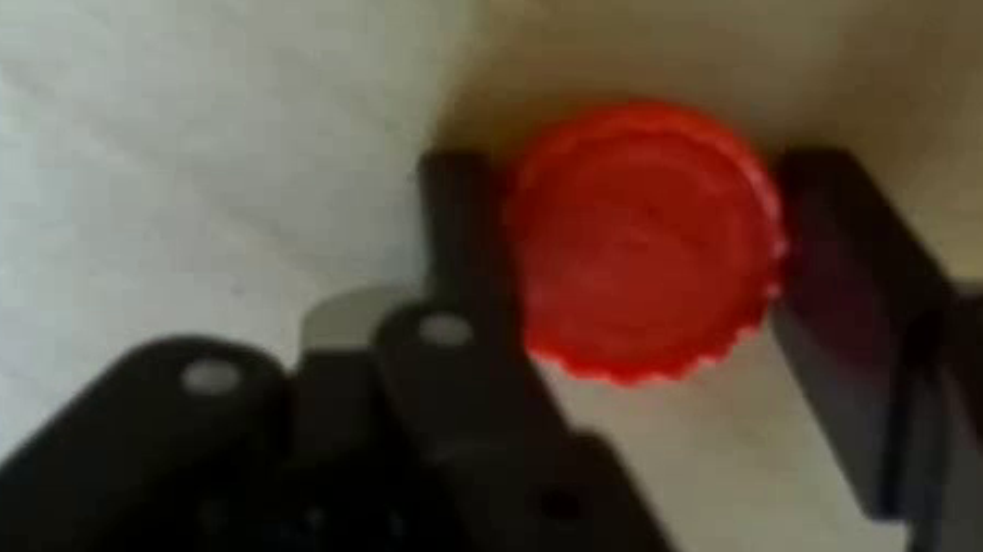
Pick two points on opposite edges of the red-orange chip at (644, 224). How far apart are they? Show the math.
Physical size ≈ 3.0 cm
Edges: (623, 105), (671, 377)
Size in the image = √((671 - 623)² + (377 - 105)²) = 276 px
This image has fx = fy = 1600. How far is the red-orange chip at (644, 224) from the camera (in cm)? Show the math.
Distance from the camera = focal length · physical size / size in the image = 1600 · 3.0 / 276 = 17.4 cm
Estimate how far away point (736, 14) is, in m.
0.17
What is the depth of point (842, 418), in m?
0.15
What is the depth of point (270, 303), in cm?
17.7
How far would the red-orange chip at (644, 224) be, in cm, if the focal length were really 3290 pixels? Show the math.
Distance from the camera = focal length · physical size / size in the image = 3290 · 3.0 / 276 = 35.8 cm
